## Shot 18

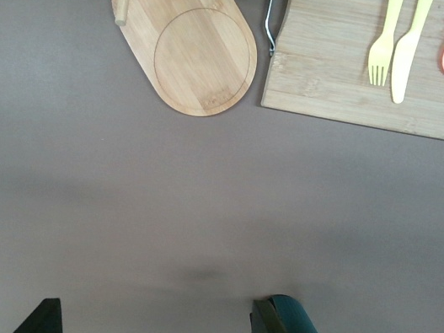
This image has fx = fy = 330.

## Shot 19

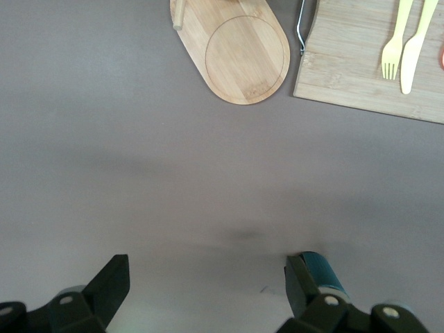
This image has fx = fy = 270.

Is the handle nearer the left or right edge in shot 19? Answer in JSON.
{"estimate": "right"}

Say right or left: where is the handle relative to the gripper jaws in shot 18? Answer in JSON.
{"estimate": "right"}

